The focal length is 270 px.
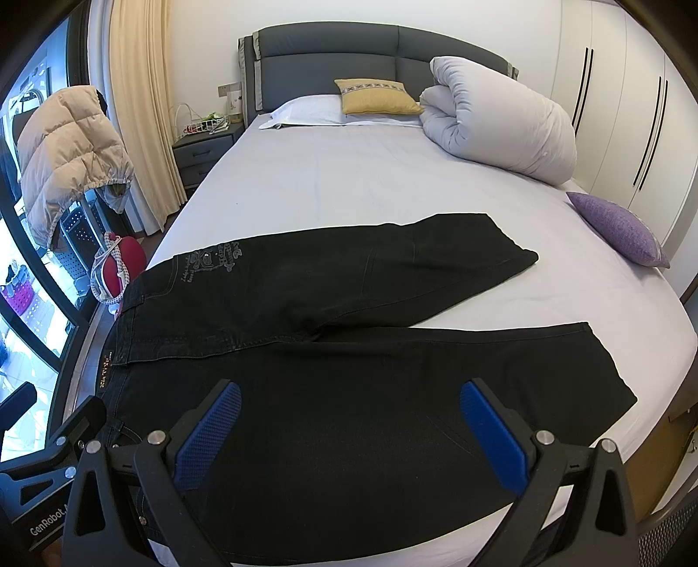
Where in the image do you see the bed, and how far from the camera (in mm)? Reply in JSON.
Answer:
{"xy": [340, 182], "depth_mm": 614}

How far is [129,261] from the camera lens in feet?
2.952

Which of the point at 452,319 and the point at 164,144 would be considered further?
the point at 164,144

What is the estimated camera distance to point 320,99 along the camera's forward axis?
1.140 m

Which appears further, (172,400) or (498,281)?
(498,281)

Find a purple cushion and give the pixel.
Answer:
(619, 229)

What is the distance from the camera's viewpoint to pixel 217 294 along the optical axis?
338 millimetres

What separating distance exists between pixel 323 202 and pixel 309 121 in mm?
882

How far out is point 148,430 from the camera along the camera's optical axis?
0.219 meters

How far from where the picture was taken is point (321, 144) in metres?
0.844

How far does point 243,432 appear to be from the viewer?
0.238 meters

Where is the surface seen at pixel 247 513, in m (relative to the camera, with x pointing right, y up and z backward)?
(-0.096, -0.201, -0.181)

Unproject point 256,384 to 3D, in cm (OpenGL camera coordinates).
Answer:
(-10.0, -9.0, -26.9)

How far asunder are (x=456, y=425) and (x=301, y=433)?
0.530 ft

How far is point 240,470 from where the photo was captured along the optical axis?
211 millimetres

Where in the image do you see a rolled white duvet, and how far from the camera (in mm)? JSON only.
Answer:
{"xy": [502, 121], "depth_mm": 661}

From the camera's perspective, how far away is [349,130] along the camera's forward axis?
100.3 centimetres

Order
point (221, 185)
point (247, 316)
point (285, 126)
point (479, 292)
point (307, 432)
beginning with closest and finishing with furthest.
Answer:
point (307, 432) < point (247, 316) < point (479, 292) < point (221, 185) < point (285, 126)

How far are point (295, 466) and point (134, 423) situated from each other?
0.682 ft

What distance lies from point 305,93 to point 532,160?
1365mm

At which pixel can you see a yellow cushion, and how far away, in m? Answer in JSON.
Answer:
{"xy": [374, 96], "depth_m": 1.056}
